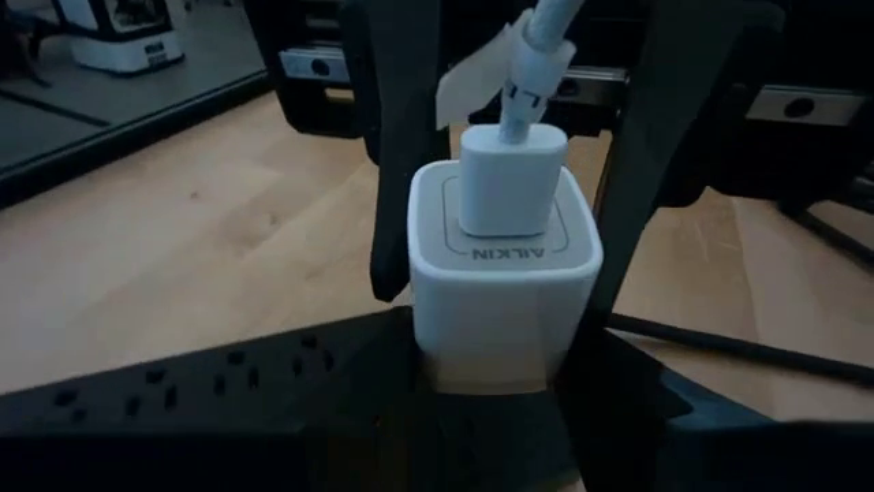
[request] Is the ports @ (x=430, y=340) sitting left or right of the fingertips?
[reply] Left.
